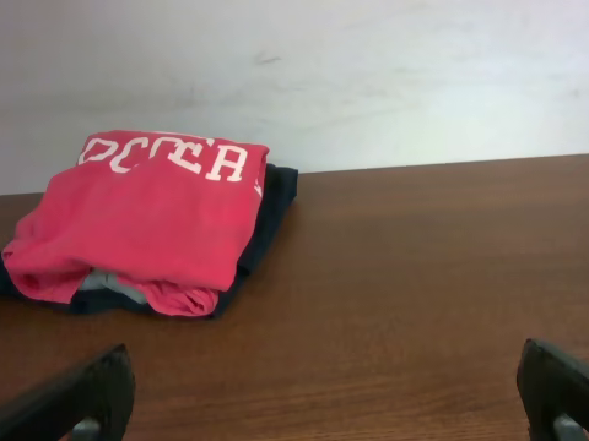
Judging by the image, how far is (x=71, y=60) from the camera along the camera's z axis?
1.817ft

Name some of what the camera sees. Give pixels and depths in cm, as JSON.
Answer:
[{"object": "wall", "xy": [427, 74], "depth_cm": 55.1}]

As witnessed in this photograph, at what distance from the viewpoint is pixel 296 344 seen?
0.33m

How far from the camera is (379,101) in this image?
1.876 ft

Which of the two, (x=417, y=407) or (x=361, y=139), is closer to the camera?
(x=417, y=407)

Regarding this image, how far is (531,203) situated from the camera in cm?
48.4

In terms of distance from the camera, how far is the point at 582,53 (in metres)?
0.53

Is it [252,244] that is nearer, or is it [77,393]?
[77,393]

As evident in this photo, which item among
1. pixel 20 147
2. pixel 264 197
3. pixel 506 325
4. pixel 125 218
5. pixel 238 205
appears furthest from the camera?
pixel 20 147

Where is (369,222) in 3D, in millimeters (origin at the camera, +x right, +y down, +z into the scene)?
(93, 2, 483)

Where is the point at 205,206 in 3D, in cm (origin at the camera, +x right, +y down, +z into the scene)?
(-8.2, -1.3, 38.4)

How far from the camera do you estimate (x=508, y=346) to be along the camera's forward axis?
0.30 metres

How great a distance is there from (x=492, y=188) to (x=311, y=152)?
0.27 m

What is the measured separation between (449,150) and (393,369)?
41.9 centimetres

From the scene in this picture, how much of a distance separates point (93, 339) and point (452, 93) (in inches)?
21.15

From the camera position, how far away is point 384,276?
391 mm

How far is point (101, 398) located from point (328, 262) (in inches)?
13.56

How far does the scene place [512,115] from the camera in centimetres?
57.8
